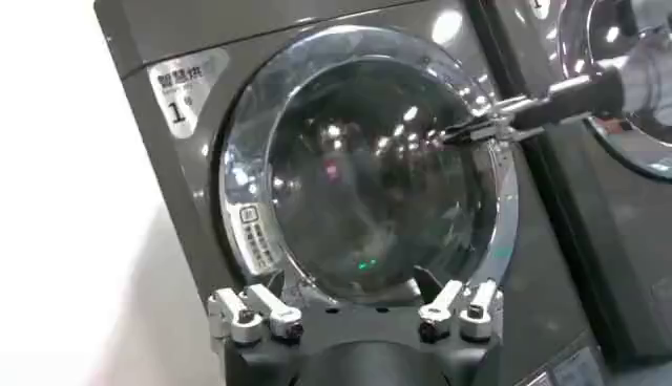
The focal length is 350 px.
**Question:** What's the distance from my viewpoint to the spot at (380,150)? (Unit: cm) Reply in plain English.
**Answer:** Its depth is about 63.9 cm.

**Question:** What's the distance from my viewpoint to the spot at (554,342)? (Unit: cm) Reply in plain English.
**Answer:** Its depth is about 66.6 cm.

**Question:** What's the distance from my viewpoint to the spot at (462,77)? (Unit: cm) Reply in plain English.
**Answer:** Its depth is about 66.2 cm.

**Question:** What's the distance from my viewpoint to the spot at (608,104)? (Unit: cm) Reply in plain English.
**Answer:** Its depth is about 39.2 cm.

